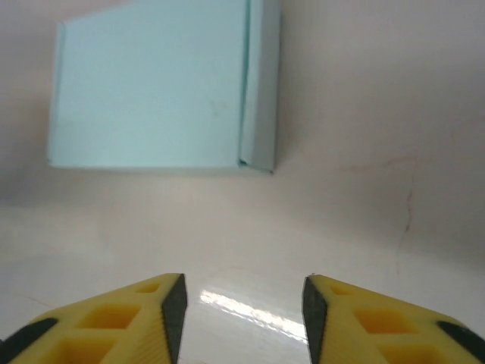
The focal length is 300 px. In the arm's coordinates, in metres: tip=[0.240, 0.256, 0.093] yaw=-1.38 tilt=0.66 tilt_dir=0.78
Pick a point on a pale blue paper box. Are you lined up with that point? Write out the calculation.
Pale blue paper box: at (165, 86)
Where the gripper would land if lowered straight down: (302, 250)
Gap right in the image ≈ -0.065 m
Gap up in the image ≈ 0.091 m
Image right, in the arm's axes = (cos(yaw), sin(yaw)) = (cos(-1.38), sin(-1.38)) = (0.190, -0.982)
Image up, in the arm's axes = (-sin(yaw), cos(yaw)) = (0.982, 0.190)
Move = gap right · image right + gap up · image up = -0.065 · (0.190, -0.982) + 0.091 · (0.982, 0.190) = (0.077, 0.081) m
Goal = tip + move = (0.240, 0.256) + (0.077, 0.081) = (0.317, 0.337) m
Length of the move = √(0.077² + 0.081²) = 0.112 m
Lined up (within 0.02 m)? 0.112 ≥ 0.02, so no
